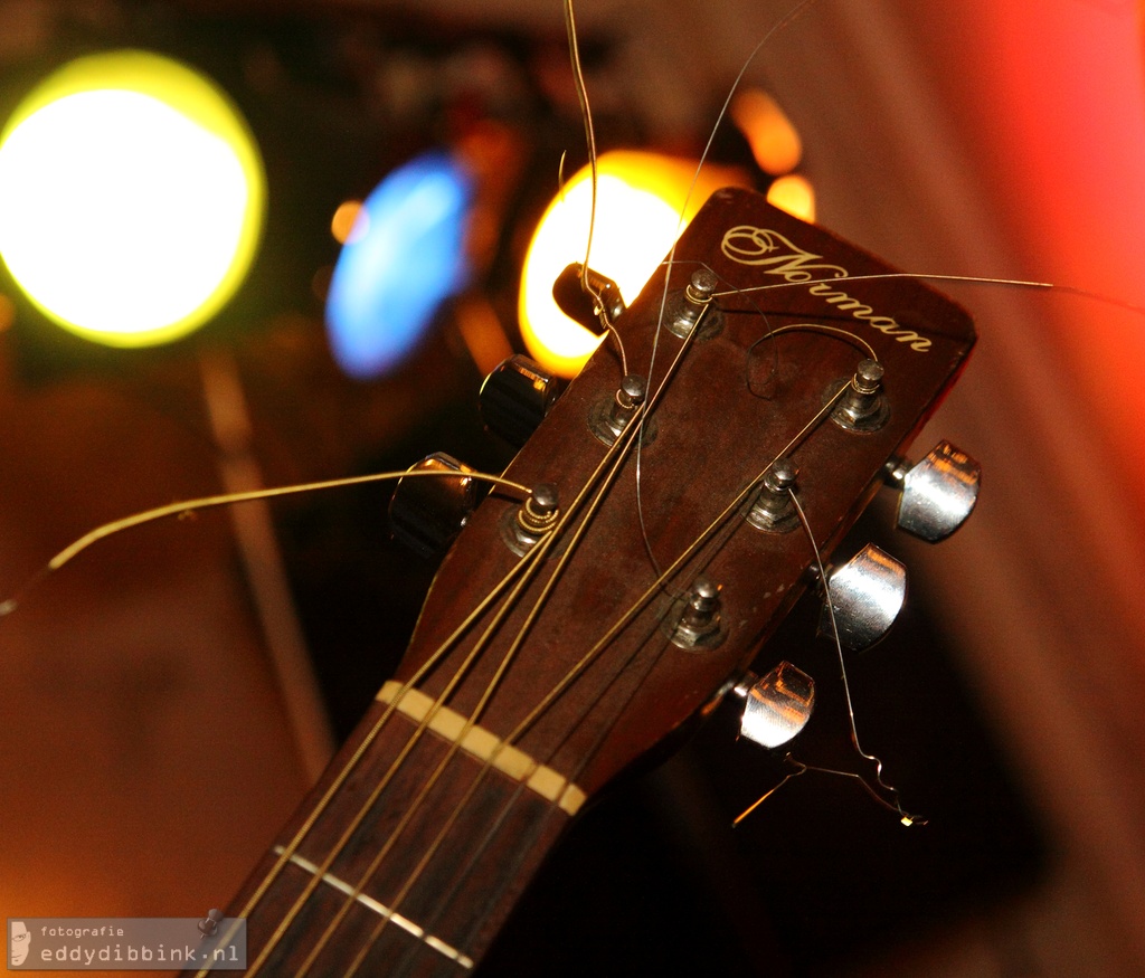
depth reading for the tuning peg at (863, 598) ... 296 millimetres
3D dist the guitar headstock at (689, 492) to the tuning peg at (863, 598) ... 39 millimetres
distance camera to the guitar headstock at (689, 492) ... 302 millimetres
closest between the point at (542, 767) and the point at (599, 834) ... the point at (542, 767)
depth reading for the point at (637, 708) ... 284 millimetres
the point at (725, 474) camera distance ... 303 millimetres
